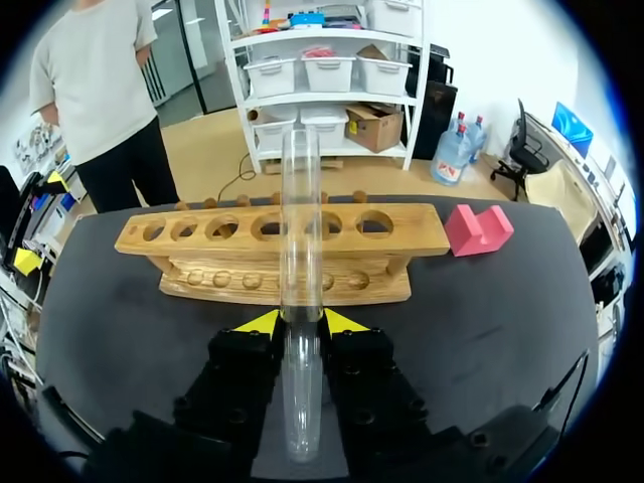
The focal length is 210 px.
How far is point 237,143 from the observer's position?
1901 mm

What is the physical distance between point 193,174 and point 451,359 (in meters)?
2.029

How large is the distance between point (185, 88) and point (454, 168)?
11.802 ft

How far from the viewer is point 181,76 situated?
6.926 feet

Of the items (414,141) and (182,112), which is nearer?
(414,141)

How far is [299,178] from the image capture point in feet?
0.356

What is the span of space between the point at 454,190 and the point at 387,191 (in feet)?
1.884

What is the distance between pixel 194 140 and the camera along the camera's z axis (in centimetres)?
210.2

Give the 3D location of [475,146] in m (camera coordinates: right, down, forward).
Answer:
(1.500, -0.794, 1.349)

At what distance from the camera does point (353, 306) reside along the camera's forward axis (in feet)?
0.560

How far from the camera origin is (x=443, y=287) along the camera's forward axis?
0.564 ft

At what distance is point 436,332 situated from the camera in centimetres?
14.7

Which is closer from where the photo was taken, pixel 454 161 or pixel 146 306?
pixel 146 306

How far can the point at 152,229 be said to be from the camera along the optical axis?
0.128 m

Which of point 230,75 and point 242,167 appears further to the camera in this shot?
point 242,167

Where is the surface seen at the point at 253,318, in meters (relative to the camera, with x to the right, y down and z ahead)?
(-0.048, 0.072, 0.168)

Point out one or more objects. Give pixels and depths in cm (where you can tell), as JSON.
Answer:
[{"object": "pink block", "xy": [478, 227], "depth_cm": 16.6}, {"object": "clear test tube", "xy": [300, 231]}, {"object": "wooden rack", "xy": [242, 248], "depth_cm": 11.0}]

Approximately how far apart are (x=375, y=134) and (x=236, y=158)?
1182mm
